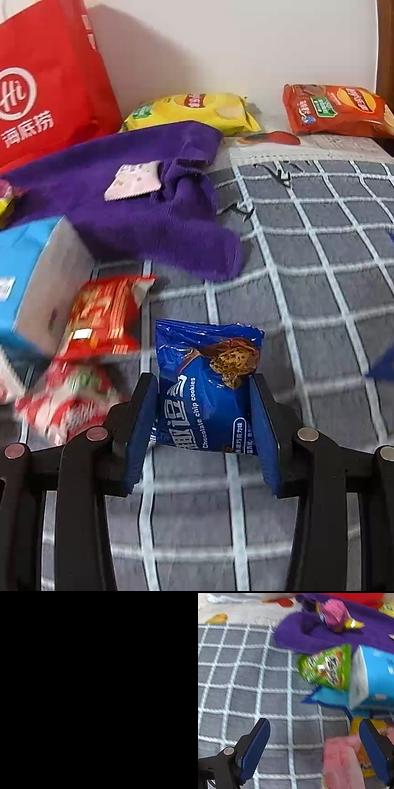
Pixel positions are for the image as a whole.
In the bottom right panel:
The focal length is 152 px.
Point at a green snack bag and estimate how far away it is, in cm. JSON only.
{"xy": [327, 667], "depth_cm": 19.5}
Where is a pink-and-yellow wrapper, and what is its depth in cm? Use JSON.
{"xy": [334, 615], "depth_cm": 24.6}
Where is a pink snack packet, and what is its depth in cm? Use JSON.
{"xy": [342, 766], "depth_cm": 13.5}
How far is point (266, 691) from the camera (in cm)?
20.1
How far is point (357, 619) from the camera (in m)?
0.366
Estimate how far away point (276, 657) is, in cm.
23.6
